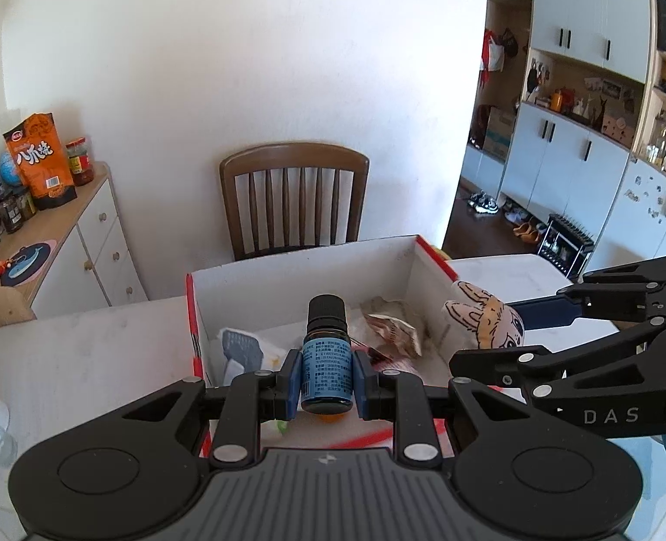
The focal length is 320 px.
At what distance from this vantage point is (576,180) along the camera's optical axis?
1.648m

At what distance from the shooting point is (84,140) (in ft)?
2.162

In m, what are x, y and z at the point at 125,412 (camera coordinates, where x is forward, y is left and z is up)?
(0.067, 0.055, -0.037)

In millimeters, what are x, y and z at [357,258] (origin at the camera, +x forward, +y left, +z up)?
(379, -28, 14)

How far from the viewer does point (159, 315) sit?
39.9 centimetres

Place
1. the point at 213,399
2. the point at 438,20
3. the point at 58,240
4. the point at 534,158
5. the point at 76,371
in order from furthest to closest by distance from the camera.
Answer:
1. the point at 534,158
2. the point at 438,20
3. the point at 58,240
4. the point at 76,371
5. the point at 213,399

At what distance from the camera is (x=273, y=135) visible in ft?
3.024

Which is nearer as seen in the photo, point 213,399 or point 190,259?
point 213,399

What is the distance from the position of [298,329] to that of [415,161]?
3.086ft

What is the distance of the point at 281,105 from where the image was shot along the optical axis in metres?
0.871

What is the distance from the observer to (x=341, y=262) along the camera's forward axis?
1.228ft

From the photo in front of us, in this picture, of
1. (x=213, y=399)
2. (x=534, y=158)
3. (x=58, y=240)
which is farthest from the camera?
(x=534, y=158)

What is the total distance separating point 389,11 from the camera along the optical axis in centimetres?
75.5

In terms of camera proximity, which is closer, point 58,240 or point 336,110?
point 58,240

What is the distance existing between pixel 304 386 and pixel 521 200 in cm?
262.4

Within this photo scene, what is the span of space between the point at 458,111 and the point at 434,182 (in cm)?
30.4

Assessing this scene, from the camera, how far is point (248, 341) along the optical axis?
0.308 meters

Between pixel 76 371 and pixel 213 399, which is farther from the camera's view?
pixel 76 371

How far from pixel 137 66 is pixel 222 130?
1.109 feet

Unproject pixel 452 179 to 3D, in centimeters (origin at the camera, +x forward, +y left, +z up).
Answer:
(123.1, -48.9, 37.3)

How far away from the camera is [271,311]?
380mm

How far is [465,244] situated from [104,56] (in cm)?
218.4

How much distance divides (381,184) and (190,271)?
2.508ft
